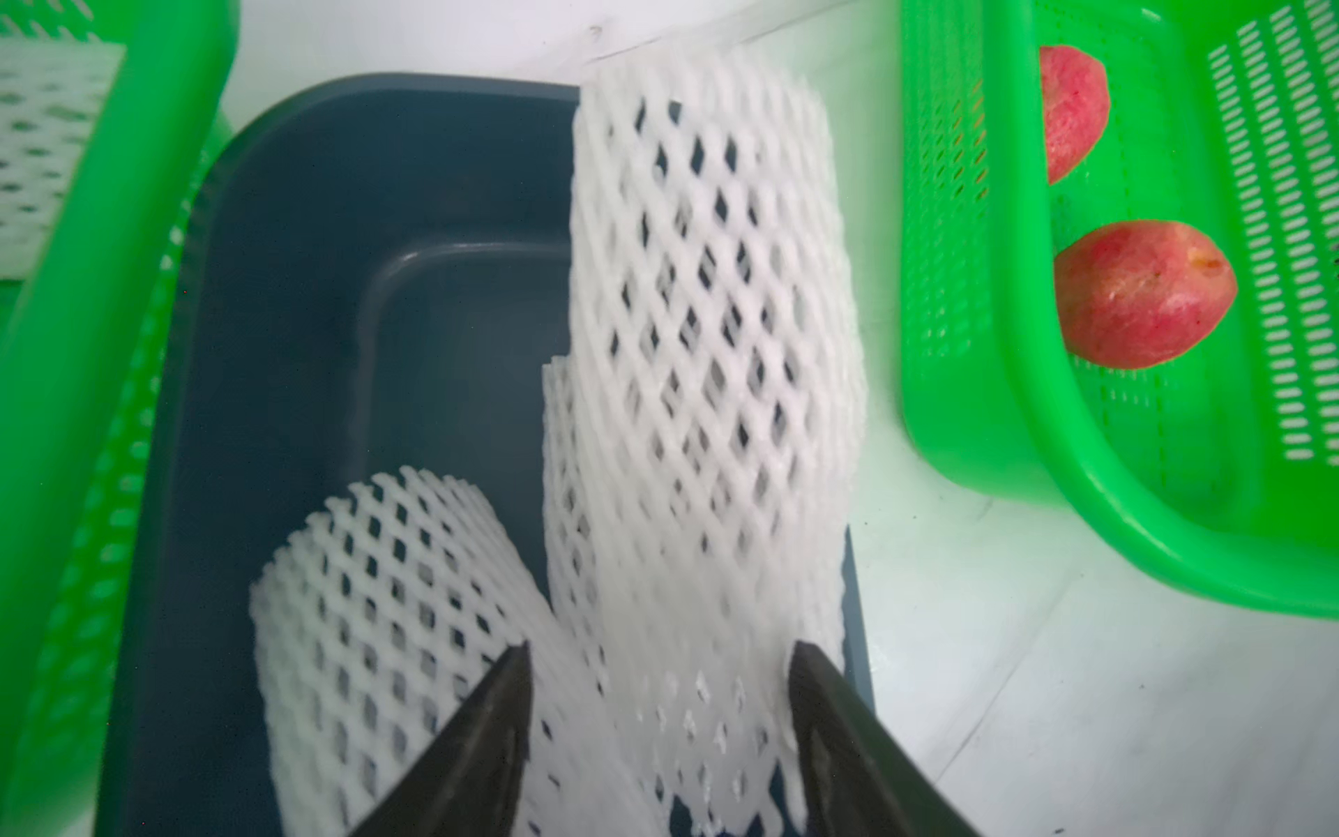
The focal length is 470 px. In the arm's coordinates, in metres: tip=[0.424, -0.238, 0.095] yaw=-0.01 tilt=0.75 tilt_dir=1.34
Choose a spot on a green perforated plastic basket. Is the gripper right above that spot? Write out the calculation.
Green perforated plastic basket: at (1192, 451)
Where the gripper would land: (621, 614)
Offset right in the image ≈ 0.279 m
Offset up in the image ≈ 0.062 m
Image right, in the arm's axes = (cos(yaw), sin(yaw)) = (cos(-0.01), sin(-0.01)) = (1.000, -0.010)
Image up, in the arm's axes = (-sin(yaw), cos(yaw)) = (0.010, 1.000)
Move = offset right × image right + offset up × image up = 0.279 × (1.000, -0.010) + 0.062 × (0.010, 1.000) = (0.280, 0.059) m
New position = tip + move = (0.424, -0.238) + (0.280, 0.059) = (0.704, -0.179) m
Length of the move = √(0.280² + 0.059²) = 0.286 m
Lined up (within 0.02 m)? 0.286 ≥ 0.02, so no
